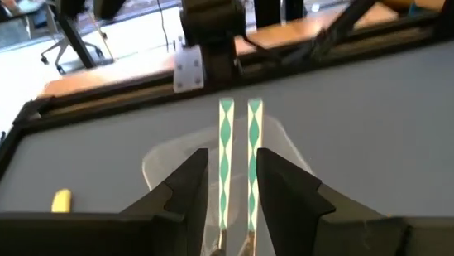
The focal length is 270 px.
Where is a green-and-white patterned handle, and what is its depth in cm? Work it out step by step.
Location: (225, 191)
Opposite edges: (226, 99), (226, 228)
Apparent size = 228 − 99 = 129 px
Physical size ≈ 11.8 cm
Depth = focal length × physical size ÷ apparent size = 270 × 11.8 ÷ 129 = 24.7 cm
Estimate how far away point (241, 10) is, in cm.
35.4
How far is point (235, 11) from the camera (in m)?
0.35
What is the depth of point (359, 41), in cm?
44.0
